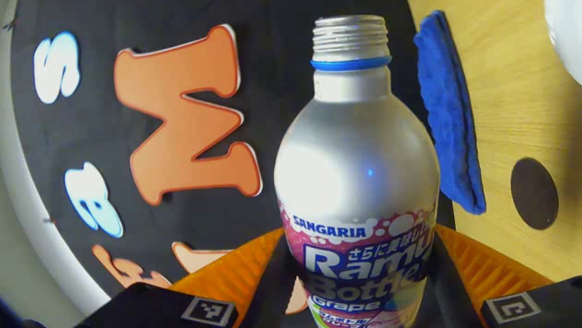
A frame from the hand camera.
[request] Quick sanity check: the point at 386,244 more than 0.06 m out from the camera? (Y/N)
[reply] Y
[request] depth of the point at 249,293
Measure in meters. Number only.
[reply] 0.10
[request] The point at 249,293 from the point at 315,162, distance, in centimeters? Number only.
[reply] 6
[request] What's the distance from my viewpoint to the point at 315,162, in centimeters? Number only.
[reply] 9
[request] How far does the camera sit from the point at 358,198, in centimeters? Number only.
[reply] 9
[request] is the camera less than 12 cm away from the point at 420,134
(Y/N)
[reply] Y
